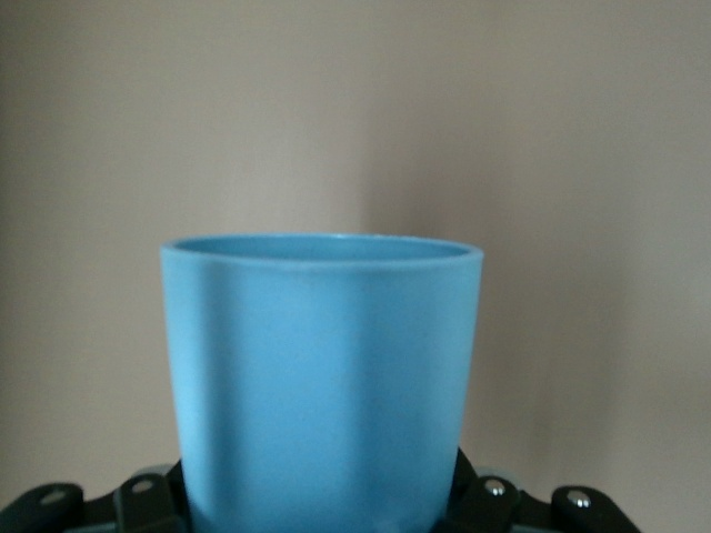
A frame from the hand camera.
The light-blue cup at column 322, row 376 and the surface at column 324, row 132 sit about 36.7 centimetres from each other.
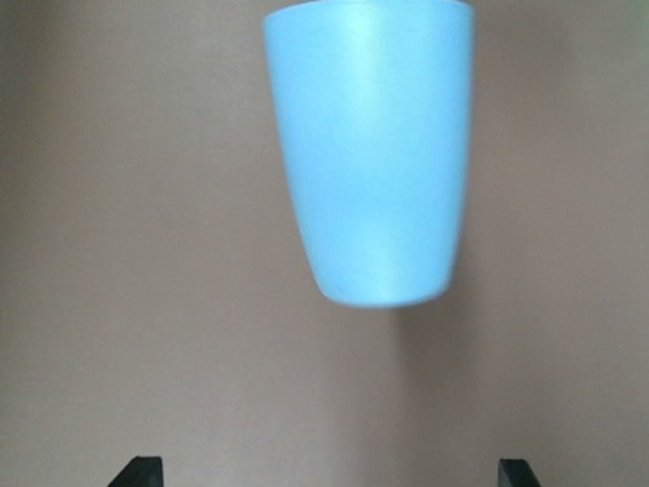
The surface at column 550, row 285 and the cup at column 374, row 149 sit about 38.5 centimetres from each other.
